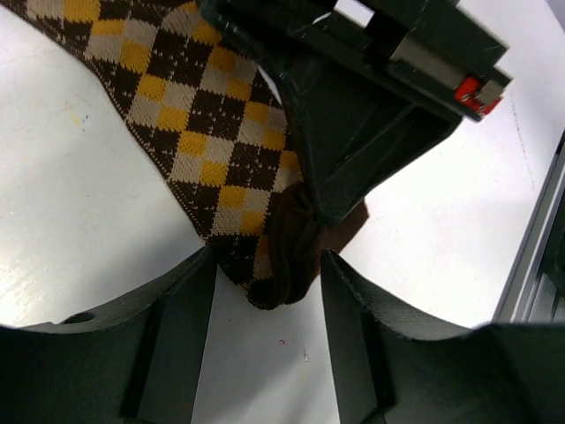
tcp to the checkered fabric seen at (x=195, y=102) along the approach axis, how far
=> 6.3 cm.
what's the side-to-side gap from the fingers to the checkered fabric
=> Left: 3.5 cm.
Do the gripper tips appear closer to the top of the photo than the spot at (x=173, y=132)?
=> No.
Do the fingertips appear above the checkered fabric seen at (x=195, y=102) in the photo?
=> No.
